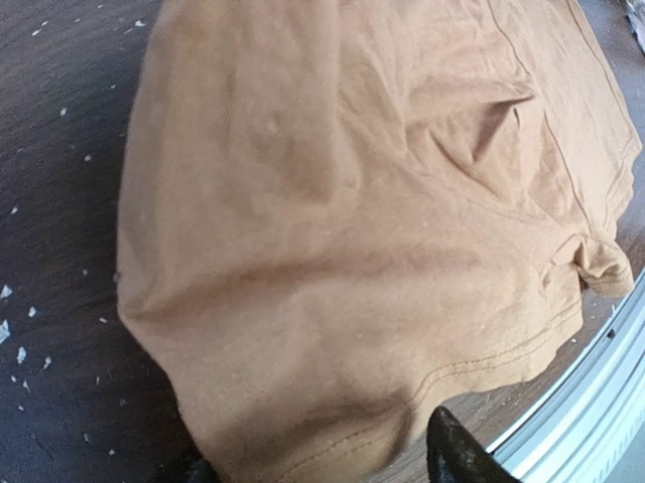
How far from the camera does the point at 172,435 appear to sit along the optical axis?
8.8 cm

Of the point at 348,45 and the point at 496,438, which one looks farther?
the point at 496,438

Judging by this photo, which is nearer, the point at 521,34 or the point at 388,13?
the point at 388,13

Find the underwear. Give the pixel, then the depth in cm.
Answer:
(352, 221), 10.2 cm

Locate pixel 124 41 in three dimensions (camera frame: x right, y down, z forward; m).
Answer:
(-0.070, -0.071, 0.084)

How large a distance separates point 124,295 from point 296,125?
6.8 cm

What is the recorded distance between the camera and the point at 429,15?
121mm

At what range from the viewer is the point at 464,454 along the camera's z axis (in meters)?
0.07

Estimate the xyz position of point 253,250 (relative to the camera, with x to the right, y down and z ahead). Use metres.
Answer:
(-0.021, 0.000, 0.090)

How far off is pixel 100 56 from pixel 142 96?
0.03m

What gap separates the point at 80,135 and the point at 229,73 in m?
0.05

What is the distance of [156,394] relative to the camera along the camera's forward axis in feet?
0.28

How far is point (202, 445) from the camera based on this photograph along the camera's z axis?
0.07 metres

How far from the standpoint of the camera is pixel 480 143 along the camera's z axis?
0.12 m

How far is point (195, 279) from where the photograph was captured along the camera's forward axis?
85 mm

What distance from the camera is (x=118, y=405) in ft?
0.27

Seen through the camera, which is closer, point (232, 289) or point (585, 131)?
point (232, 289)

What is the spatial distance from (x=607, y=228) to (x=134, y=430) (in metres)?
0.23
